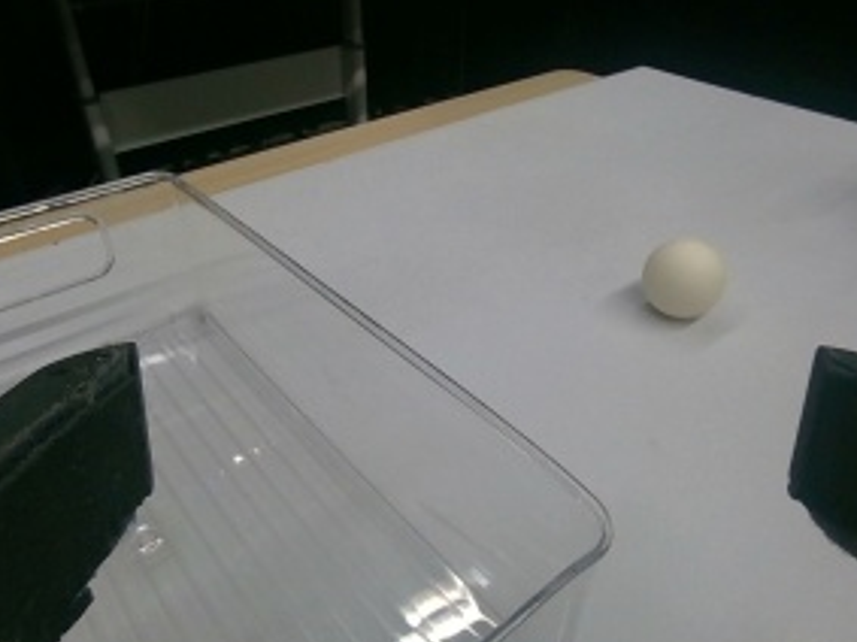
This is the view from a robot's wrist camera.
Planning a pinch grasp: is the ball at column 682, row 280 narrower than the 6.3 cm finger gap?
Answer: Yes
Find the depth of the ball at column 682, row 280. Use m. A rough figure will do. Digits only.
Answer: 0.32
